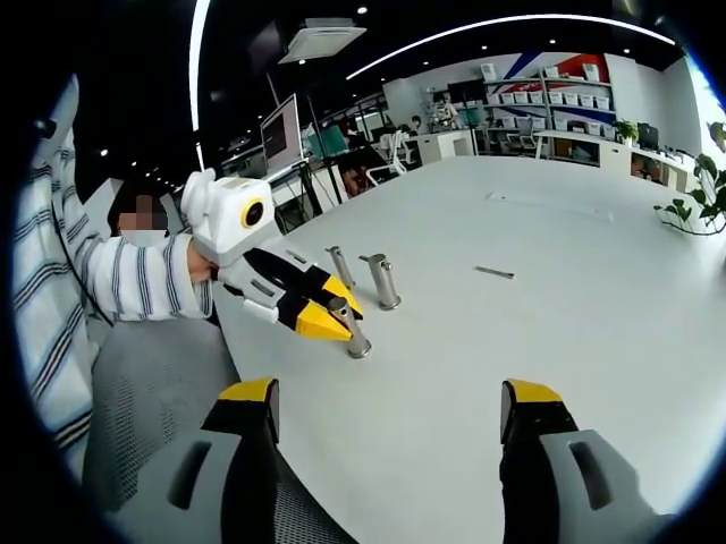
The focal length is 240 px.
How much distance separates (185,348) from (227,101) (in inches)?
186.71

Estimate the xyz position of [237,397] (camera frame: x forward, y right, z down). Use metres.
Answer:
(0.065, -0.048, 0.041)

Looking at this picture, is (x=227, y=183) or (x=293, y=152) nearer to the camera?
(x=227, y=183)

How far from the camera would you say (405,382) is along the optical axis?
0.639 feet

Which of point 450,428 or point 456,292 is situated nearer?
point 450,428

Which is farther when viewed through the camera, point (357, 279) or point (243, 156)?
point (243, 156)

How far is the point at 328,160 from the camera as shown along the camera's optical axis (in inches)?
71.90

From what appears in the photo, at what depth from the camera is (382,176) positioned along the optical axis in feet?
7.657

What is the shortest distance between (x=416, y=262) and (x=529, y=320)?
18.3cm

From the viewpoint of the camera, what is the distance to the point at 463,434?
0.141 metres

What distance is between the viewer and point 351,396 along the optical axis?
0.196 meters

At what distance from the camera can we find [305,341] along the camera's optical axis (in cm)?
27.0

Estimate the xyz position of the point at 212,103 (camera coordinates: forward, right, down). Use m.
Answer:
(2.552, -2.859, -3.012)

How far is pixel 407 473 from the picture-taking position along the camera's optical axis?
12.7 cm

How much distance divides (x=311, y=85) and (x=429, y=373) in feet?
8.221

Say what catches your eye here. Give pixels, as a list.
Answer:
- curved ceiling light strip (487, 23)

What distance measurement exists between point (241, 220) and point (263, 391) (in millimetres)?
150

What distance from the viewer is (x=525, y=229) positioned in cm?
34.3
